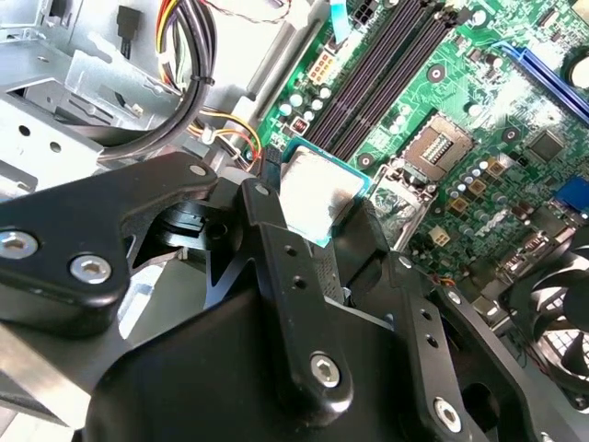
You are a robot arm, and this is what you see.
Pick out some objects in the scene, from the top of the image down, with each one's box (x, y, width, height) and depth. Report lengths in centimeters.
green computer motherboard: [260, 0, 329, 289], 26.7 cm
black RAM slot: [306, 0, 122, 148], 22.2 cm
black cable bundle: [99, 0, 117, 161], 19.6 cm
black cable connector: [117, 6, 25, 35], 23.5 cm
black RAM slot: [330, 14, 126, 147], 22.5 cm
blue expansion slot: [493, 41, 96, 83], 22.9 cm
black cooling fan: [502, 227, 87, 182], 24.8 cm

